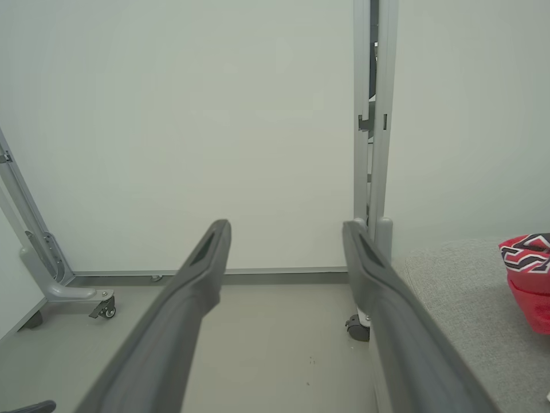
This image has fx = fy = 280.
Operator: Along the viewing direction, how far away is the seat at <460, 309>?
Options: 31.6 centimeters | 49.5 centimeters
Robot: 31.6 centimeters
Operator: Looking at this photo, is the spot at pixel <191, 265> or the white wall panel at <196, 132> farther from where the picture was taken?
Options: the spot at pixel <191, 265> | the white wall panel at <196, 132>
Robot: the white wall panel at <196, 132>
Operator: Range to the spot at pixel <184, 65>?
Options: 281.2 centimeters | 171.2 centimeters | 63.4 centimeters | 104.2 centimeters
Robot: 63.4 centimeters
